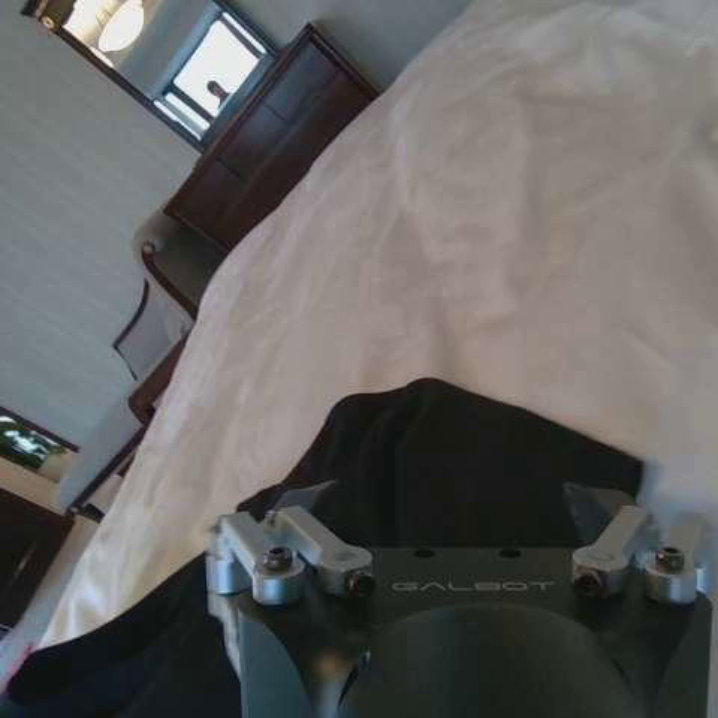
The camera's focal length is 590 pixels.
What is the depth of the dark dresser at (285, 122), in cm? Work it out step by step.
Actual size ~ 111.9 cm
Opposite edges: (191, 227), (343, 58)
Size in the image = sqrt((343 - 191)**2 + (227 - 58)**2) = 227 px
Depth = focal length * actual size / size in the image = 590 * 111.9 / 227 = 290.8 cm
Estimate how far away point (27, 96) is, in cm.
297.4
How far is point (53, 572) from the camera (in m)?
4.105
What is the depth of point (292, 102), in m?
2.702
